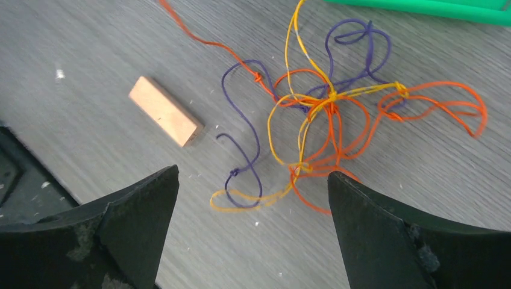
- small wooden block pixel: column 164, row 111
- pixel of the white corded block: not in view
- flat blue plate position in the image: no flat blue plate visible
